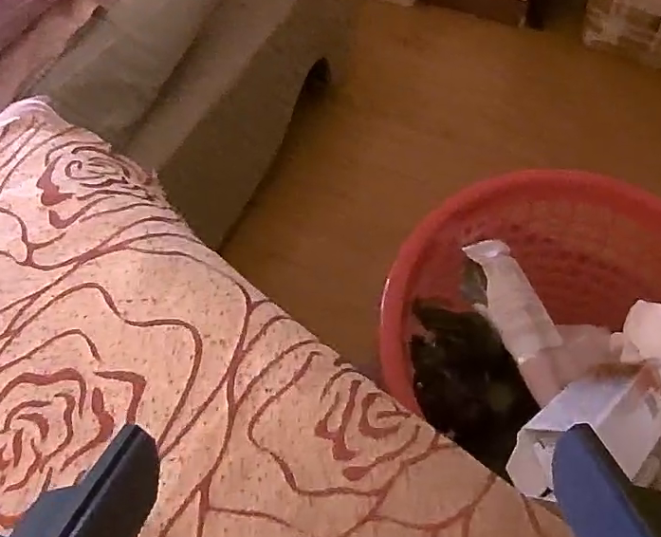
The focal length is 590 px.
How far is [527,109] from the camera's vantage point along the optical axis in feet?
3.88

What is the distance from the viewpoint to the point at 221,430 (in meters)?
0.18

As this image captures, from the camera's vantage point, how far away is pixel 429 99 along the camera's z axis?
3.955ft

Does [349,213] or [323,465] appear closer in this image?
[323,465]

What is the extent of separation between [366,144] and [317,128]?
0.11 m

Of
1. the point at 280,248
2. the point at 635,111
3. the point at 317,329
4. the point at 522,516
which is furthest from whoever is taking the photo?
the point at 635,111

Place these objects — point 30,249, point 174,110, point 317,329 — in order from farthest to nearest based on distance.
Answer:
point 317,329 → point 174,110 → point 30,249

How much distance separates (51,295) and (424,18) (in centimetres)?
141.9

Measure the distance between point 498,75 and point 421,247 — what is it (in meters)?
1.13

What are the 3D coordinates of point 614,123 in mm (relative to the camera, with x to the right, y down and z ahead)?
(618, -321, 1149)

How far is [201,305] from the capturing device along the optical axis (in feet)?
0.67

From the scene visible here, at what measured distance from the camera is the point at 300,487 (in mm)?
165

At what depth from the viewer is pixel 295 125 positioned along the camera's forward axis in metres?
1.16

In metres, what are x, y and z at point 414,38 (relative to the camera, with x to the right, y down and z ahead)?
(0.204, -0.567, 1.355)

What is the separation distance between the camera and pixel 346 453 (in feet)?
0.56

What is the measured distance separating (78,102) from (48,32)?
0.10m

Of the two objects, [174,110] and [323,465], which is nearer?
[323,465]

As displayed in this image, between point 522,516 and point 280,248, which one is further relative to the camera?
point 280,248

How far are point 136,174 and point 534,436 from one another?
0.738 ft

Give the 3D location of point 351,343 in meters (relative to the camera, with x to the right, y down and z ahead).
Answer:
(0.031, 0.112, 0.868)

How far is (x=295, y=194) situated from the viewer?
104.8 centimetres

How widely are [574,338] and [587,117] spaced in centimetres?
104.2

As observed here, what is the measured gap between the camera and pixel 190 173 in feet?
2.67
